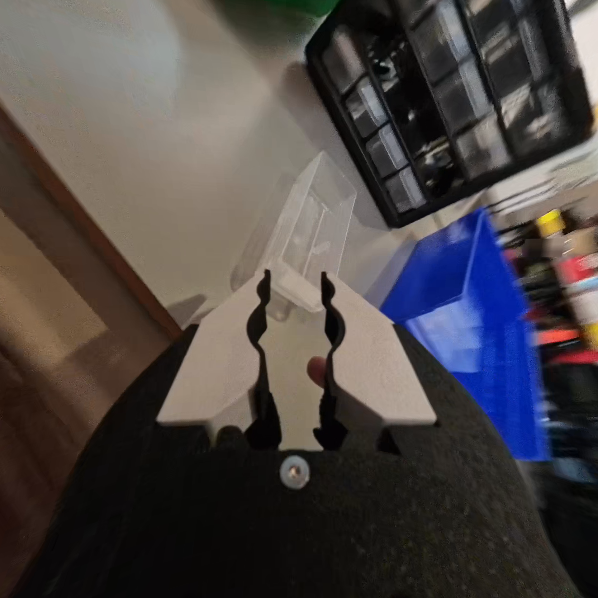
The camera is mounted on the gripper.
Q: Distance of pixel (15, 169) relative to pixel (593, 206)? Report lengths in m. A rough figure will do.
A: 5.42 meters
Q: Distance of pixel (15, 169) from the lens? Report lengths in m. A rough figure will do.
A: 0.14 meters
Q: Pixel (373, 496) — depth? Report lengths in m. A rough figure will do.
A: 0.05 meters
